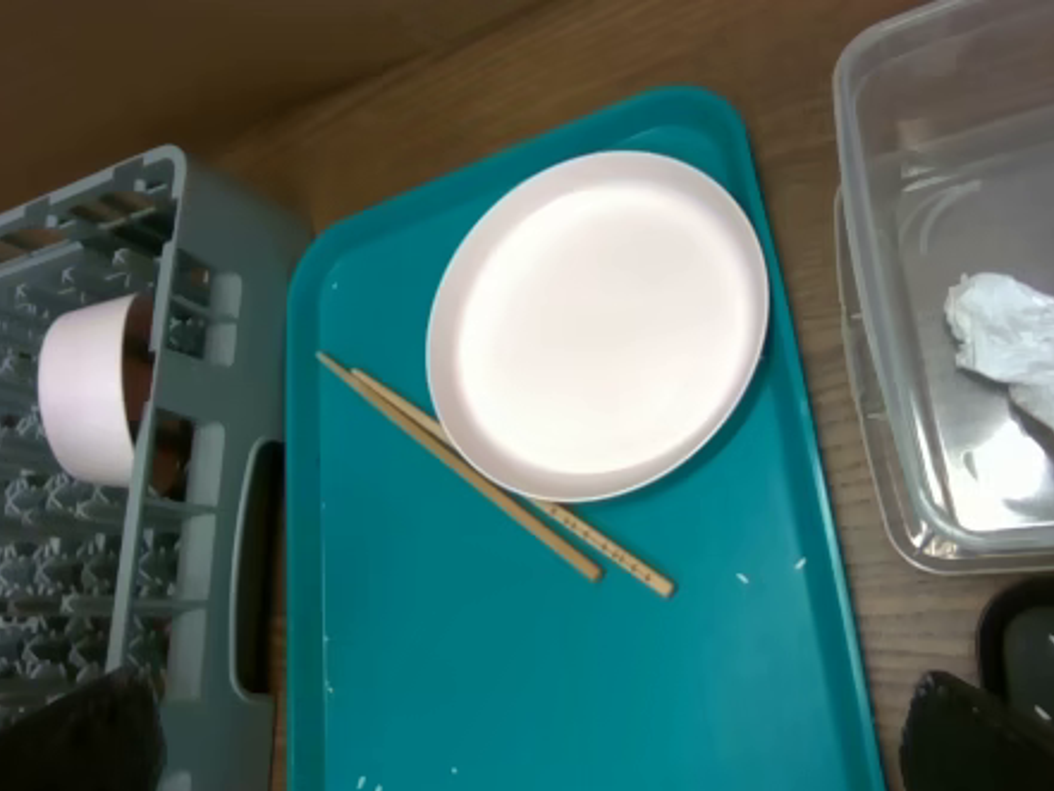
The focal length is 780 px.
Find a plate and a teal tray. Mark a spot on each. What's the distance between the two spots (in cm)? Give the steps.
Plate: pixel (601, 299), depth ≈ 41.2 cm
Teal tray: pixel (543, 715), depth ≈ 37.7 cm
Offset in the image plane ≈ 21.0 cm
Depth offset = 41.2 - 37.7 = 3.5 cm
Straight-line distance = √(offset in the image plane² + depth offset²) = √(21.0² + 3.5²) = 21.3 cm
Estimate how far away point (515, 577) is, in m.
0.40
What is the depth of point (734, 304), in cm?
37.5
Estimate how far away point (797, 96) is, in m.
0.39
